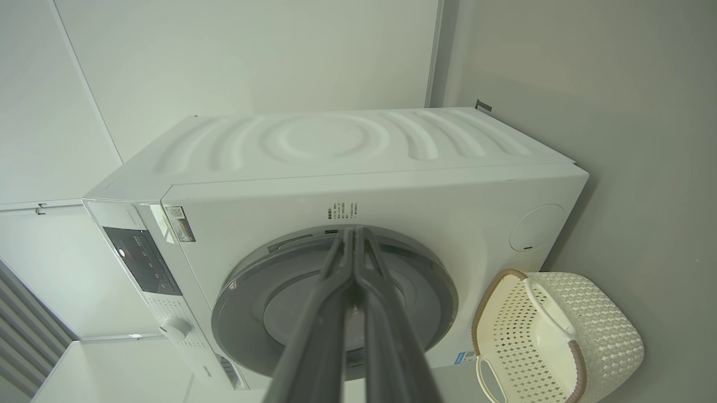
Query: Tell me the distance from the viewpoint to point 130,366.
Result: 124.3 centimeters
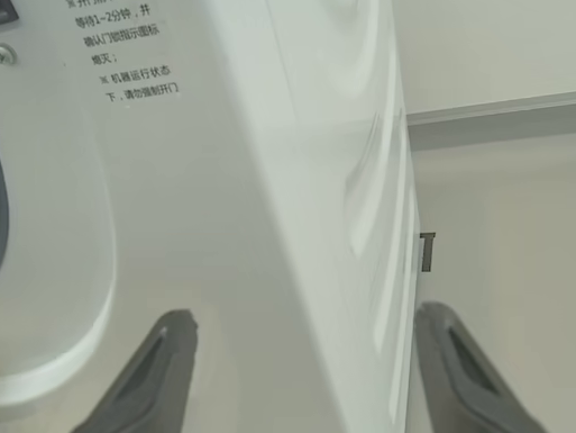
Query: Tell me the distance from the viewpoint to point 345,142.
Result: 33.2 centimeters
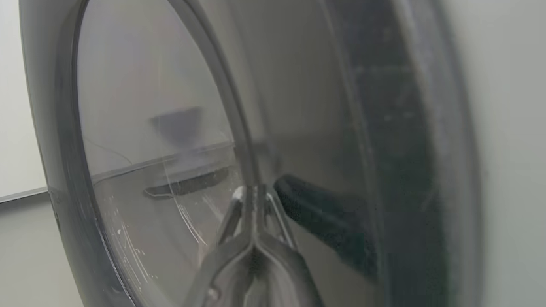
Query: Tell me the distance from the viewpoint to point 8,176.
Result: 102.0 centimeters
